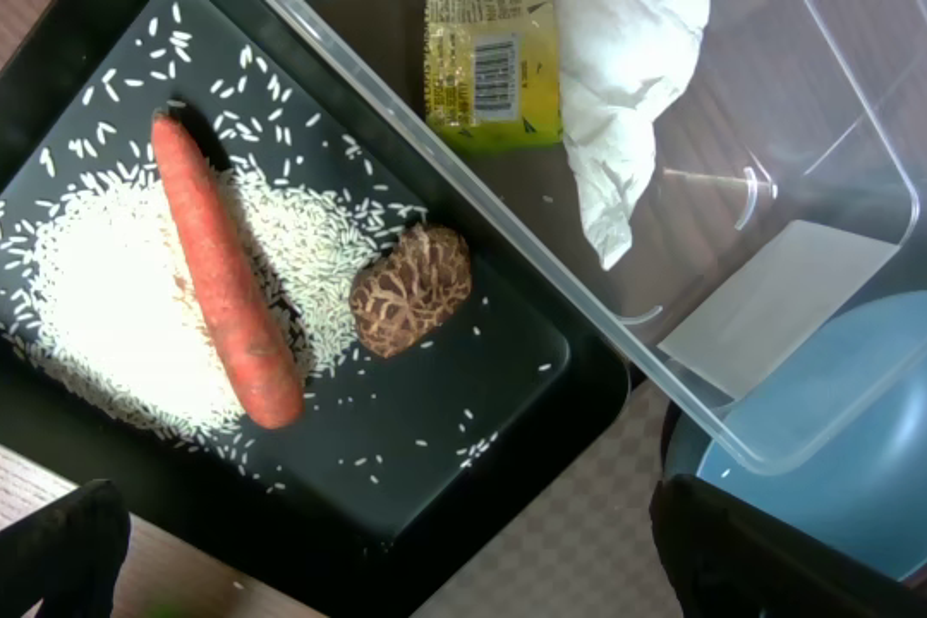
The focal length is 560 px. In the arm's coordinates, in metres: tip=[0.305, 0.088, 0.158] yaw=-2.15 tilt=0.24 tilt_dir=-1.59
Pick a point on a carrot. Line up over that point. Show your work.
Carrot: pixel (256, 357)
Spot straight below the gripper: (314, 266)
Error right in the image ≈ -0.026 m
Error up in the image ≈ -0.031 m
Image right, in the arm's axes = (cos(yaw), sin(yaw)) = (cos(-2.15), sin(-2.15)) = (-0.547, -0.837)
Image up, in the arm's axes = (-sin(yaw), cos(yaw)) = (0.837, -0.547)
Move = error right · image right + error up · image up = -0.026 · (-0.547, -0.837) + (-0.031) · (0.837, -0.547) = (-0.012, 0.039) m
Goal = tip + move = (0.305, 0.088) + (-0.012, 0.039) = (0.293, 0.127) m
Distance to move = √((-0.012)² + 0.039²) = 0.041 m
Already lined up (within 0.02 m)? 0.041 ≥ 0.02, so no
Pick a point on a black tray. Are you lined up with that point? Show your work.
Black tray: pixel (356, 543)
Spot straight below the gripper: (314, 266)
Error right in the image ≈ 0.019 m
Error up in the image ≈ -0.160 m
Image right, in the arm's axes = (cos(yaw), sin(yaw)) = (cos(-2.15), sin(-2.15)) = (-0.547, -0.837)
Image up, in the arm's axes = (-sin(yaw), cos(yaw)) = (0.837, -0.547)
Move = error right · image right + error up · image up = 0.019 · (-0.547, -0.837) + (-0.160) · (0.837, -0.547) = (-0.144, 0.072) m
Goal = tip + move = (0.305, 0.088) + (-0.144, 0.072) = (0.161, 0.160) m
Distance to move = √((-0.144)² + 0.072²) = 0.161 m
Lined up (within 0.02 m)? 0.161 ≥ 0.02, so no
